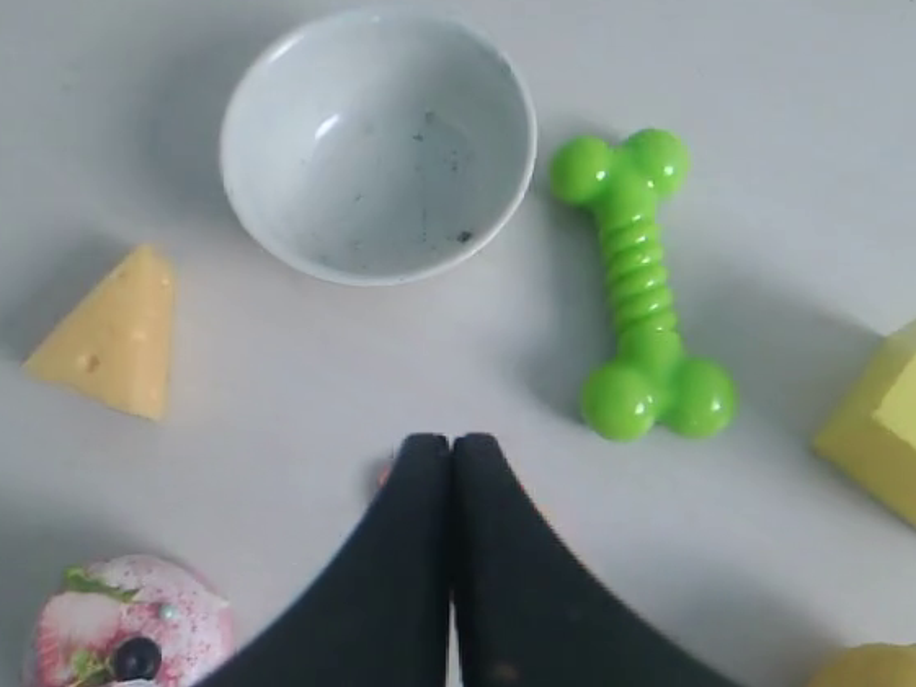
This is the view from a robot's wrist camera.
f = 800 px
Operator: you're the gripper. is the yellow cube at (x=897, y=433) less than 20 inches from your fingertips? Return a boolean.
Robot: True
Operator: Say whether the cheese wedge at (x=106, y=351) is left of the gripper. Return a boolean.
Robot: True
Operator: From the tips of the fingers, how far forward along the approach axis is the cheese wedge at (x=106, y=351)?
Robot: Around 7.4 inches
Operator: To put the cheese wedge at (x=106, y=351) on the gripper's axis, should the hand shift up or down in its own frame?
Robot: Down
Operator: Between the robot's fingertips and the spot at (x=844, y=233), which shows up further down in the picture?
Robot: The robot's fingertips
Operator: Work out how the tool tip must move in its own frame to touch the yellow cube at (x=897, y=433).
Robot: 5.9 inches right, 2.8 inches down, 5.2 inches forward
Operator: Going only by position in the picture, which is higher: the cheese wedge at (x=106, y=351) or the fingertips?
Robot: The cheese wedge at (x=106, y=351)
